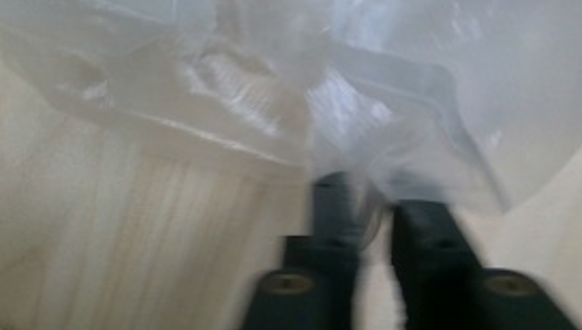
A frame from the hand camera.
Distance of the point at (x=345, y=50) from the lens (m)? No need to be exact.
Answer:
The camera is 0.10 m from the point at (x=345, y=50).
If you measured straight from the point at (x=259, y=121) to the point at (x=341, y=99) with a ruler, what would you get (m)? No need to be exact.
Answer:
It's about 0.02 m.
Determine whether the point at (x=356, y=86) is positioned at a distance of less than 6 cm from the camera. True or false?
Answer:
False.
